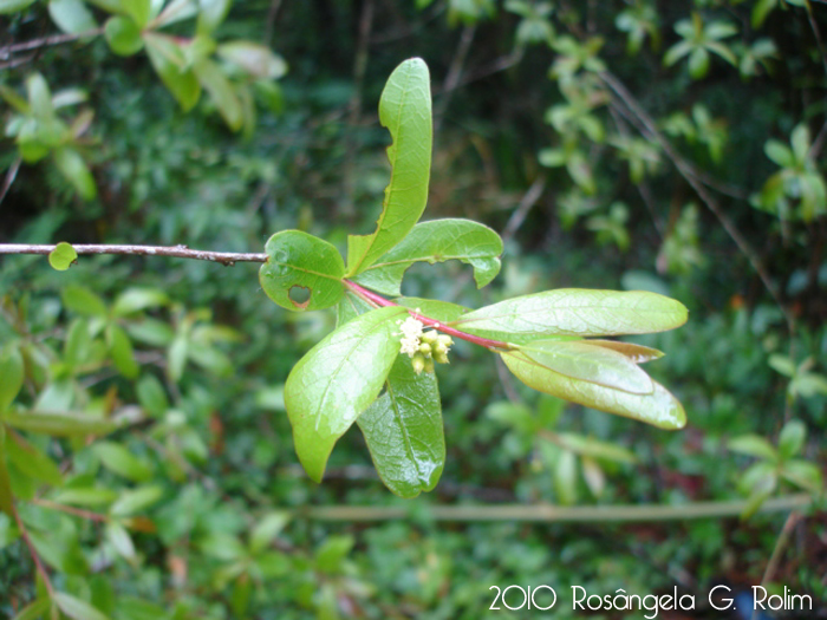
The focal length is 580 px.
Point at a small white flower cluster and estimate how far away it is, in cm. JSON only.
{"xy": [423, 345], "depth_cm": 12.6}
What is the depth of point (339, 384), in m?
0.113
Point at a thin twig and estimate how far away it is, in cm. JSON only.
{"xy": [559, 511], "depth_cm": 37.8}
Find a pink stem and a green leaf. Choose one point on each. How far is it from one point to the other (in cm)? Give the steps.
Pink stem: at (427, 319), depth ≈ 13.1 cm
Green leaf: at (577, 314), depth ≈ 12.2 cm
Offset across the image ≈ 3.2 cm
Depth offset = 13.1 − 12.2 = 0.9 cm
Distance = √(offset across the image² + depth offset²) = √(3.2² + 0.9²) = 3.3 cm
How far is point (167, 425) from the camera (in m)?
0.279
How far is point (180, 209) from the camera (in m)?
0.351
